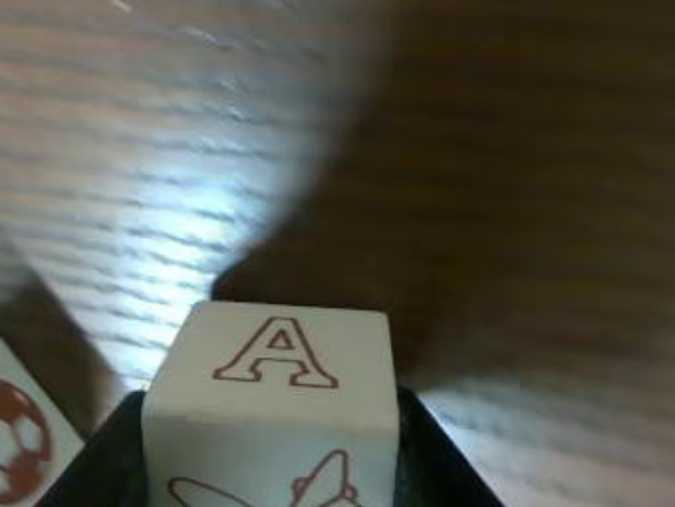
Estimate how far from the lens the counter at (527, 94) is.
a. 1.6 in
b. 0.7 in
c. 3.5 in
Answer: c
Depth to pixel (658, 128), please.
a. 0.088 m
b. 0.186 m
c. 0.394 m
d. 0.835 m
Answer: a
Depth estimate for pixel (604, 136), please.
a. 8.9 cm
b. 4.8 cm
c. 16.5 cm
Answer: a
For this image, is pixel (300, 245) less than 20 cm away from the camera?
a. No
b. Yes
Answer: b
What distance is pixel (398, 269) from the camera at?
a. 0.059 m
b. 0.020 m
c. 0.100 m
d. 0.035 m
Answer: c
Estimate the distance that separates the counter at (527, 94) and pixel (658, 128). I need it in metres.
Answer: 0.017 m.
